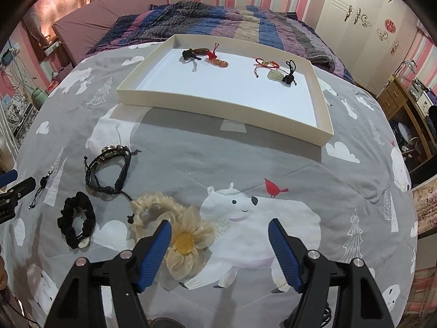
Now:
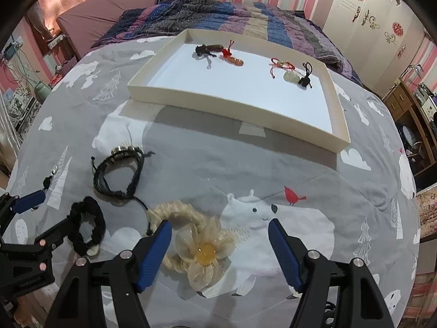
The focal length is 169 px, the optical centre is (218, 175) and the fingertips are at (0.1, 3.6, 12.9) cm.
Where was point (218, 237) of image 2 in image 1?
[198, 227]
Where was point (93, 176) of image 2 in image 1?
[86, 174]
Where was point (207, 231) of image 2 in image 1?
[185, 220]
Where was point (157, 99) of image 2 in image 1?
[144, 101]
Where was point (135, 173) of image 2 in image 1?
[122, 170]
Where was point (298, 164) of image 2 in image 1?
[279, 157]
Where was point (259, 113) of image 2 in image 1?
[241, 111]
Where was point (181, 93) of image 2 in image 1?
[166, 94]
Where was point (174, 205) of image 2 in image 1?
[156, 196]
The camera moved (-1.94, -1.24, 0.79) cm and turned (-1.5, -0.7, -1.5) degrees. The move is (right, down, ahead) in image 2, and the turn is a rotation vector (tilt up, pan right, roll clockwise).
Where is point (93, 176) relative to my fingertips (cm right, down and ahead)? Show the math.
Match in image 1: (86, 174)
Lens distortion: too large to triangulate
Depth by eye ≈ 16.5 cm
Right of the camera ≈ -15.2 cm
Down from the camera ≈ 0.1 cm
From the fingertips = (right, down, depth) - fingertips = (-15.2, 0.1, 16.5) - (0.1, 3.6, 12.9) = (-15.3, -3.5, 3.6) cm
Between the fingers? no
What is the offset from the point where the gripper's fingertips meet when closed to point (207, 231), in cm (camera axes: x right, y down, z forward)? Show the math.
Match in image 1: (185, 220)
Lens distortion: small
With the camera's turn undone = (185, 220) rotated by (1.5, 0.7, 1.5) degrees = (186, 214)
Shift in x = 186 - 207 = -21 px
Pixels from centre = 186 - 218 = -32 px
Depth = (focal length · move right - pixels from centre · move ahead) / shift = (169 · (-1.94) - (-32) · 0.79) / (-21) = (-327.86 - (-25.28)) / (-21) = -302.58 / (-21) = 14.4 cm
Right of the camera = (x - centre x) · depth / focal length = (207 - 218) · 14.4 / 169 = -0.9 cm
Down from the camera = (y - centre y) · depth / focal length = (231 - 175) · 14.4 / 169 = 4.8 cm
From the fingertips = (right, down, depth) - fingertips = (-0.9, 4.8, 14.4) - (0.1, 3.6, 12.9) = (-1.0, 1.2, 1.5) cm
Between the fingers? maybe
